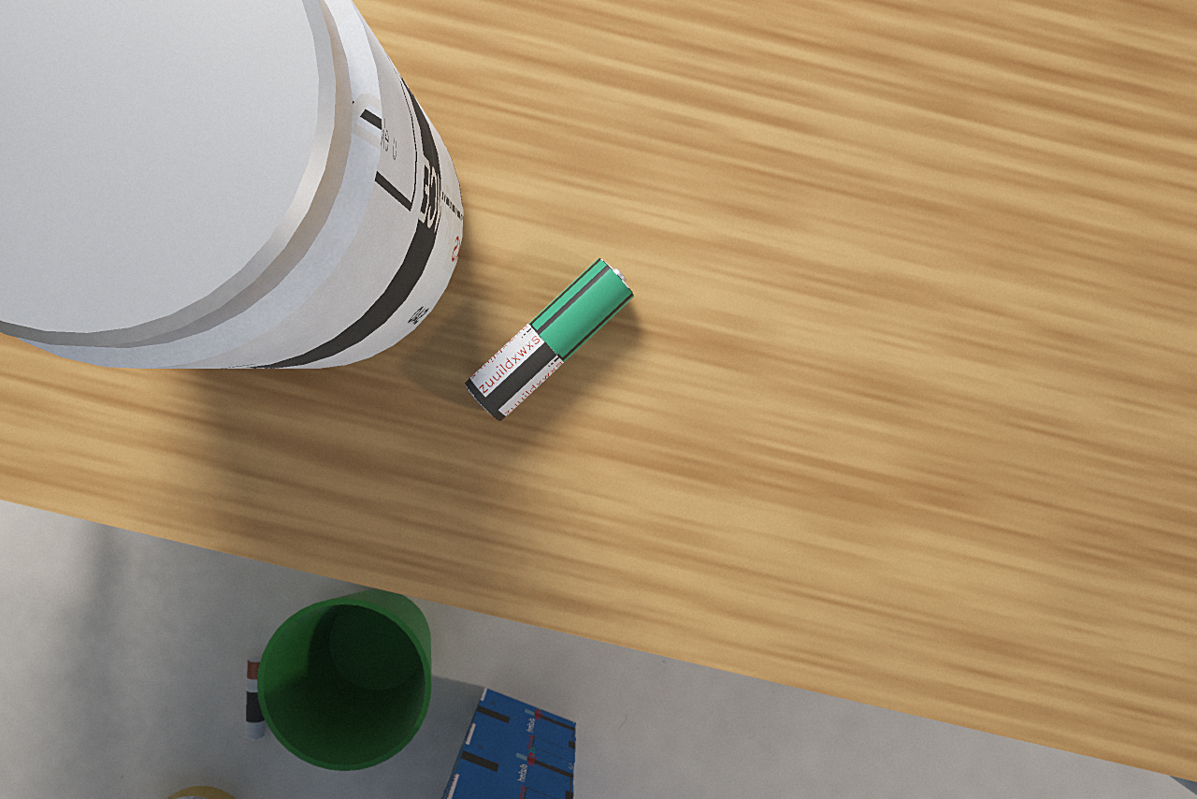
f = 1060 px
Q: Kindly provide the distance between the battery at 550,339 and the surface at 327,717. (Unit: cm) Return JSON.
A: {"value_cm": 36.0}
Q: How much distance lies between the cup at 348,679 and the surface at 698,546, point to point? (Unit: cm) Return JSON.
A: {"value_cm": 36.9}
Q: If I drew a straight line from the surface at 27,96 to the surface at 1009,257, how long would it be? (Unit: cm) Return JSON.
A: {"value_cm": 24.1}
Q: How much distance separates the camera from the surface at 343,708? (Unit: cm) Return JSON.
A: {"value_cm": 57.3}
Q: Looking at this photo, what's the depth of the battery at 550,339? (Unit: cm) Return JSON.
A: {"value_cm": 27.8}
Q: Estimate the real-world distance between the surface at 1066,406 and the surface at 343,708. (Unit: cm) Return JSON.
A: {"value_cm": 42.1}
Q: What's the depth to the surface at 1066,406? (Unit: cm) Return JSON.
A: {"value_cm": 29.4}
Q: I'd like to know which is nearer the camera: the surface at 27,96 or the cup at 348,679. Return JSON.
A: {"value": "surface at 27,96"}
